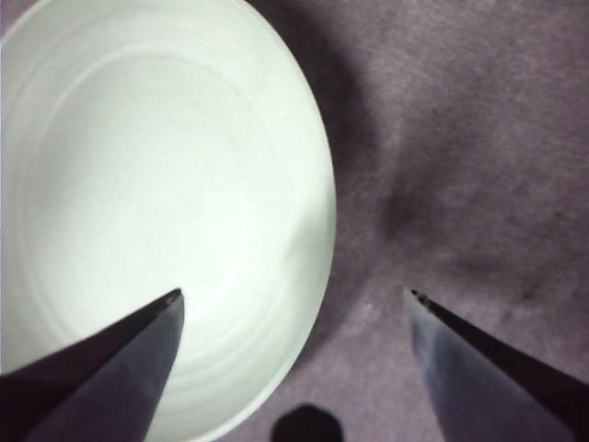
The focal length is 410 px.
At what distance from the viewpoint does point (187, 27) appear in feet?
0.55

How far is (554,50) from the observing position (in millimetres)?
138

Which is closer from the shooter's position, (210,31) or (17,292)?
(210,31)

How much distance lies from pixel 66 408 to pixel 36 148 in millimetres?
175

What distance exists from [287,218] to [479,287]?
7.4 centimetres

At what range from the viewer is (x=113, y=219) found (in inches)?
7.75

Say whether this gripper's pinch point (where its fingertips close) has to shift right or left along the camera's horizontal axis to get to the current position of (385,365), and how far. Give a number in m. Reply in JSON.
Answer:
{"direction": "right", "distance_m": 0.032}

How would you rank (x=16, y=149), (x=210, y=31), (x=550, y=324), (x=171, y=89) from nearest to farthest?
(x=550, y=324) < (x=210, y=31) < (x=171, y=89) < (x=16, y=149)

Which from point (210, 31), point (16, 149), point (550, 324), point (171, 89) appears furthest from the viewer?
point (16, 149)

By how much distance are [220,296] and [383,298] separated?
69 mm

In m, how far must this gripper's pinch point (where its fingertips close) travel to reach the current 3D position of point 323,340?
0.04

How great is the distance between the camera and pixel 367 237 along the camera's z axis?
16.0 cm

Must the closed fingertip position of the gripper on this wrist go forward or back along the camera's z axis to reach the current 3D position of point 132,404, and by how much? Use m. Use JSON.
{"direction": "back", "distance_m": 0.037}

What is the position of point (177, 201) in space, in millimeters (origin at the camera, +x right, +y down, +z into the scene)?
(-56, -8, 185)

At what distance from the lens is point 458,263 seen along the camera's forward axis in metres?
0.15

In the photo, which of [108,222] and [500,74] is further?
[108,222]

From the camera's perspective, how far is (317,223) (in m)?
0.15

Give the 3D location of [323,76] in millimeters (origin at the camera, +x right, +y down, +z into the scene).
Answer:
(9, -57, 165)

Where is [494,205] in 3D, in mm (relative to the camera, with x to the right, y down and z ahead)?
(67, -5, 145)

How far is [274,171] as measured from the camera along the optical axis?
0.542 feet

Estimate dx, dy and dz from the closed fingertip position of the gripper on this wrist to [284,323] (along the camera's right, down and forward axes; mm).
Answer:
(-6, 13, 23)

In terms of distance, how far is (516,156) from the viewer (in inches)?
5.60

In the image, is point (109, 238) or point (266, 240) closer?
point (266, 240)

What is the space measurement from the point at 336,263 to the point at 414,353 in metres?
0.05

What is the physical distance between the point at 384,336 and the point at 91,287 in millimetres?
141

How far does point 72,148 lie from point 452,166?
0.17 meters

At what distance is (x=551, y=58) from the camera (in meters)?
0.14
